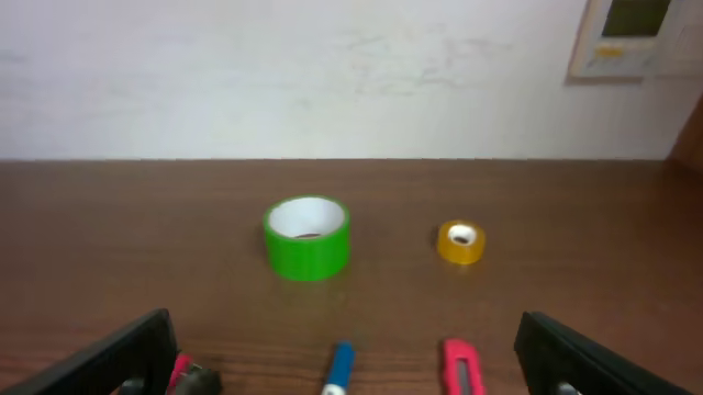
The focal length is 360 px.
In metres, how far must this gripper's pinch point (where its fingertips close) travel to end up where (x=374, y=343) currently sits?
0.22

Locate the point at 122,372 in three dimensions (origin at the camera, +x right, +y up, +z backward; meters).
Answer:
(-0.046, -0.036, -0.072)

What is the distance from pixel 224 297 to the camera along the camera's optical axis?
340mm

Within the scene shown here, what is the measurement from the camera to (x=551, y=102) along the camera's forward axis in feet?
1.91

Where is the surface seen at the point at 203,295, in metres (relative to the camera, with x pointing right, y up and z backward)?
(-0.139, -0.096, -0.342)

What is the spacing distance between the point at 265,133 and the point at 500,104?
15.68 inches

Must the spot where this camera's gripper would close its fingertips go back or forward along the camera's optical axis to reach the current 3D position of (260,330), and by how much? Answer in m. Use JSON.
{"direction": "forward", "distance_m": 0.211}

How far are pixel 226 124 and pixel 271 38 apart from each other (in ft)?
0.54

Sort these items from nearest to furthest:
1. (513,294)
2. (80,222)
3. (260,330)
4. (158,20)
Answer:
(260,330), (513,294), (80,222), (158,20)

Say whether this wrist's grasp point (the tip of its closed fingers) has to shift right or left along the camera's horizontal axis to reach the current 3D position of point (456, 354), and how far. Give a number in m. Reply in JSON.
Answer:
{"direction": "right", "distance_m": 0.082}

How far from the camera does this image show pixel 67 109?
60.2cm

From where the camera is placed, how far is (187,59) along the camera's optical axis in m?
0.56

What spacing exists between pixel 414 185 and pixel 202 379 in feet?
1.26

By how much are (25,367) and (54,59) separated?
0.50 metres

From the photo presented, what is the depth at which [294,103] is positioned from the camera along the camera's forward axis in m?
0.59

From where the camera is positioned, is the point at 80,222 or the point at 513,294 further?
the point at 80,222

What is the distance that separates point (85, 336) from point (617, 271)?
51.1cm

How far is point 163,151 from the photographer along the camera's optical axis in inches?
25.06

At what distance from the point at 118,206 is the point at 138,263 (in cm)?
15.5

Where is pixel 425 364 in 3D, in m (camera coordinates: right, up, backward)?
(0.060, -0.131, -0.276)

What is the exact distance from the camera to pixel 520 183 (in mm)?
545

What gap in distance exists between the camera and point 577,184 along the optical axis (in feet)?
1.77

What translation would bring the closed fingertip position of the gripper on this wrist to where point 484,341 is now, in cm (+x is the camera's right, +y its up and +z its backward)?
(11.3, -8.6, -19.9)

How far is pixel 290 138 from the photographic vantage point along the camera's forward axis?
2.039 feet

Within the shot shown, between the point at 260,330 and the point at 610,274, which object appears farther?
the point at 610,274

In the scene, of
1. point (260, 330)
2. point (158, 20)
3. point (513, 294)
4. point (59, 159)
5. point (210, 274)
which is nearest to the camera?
point (260, 330)
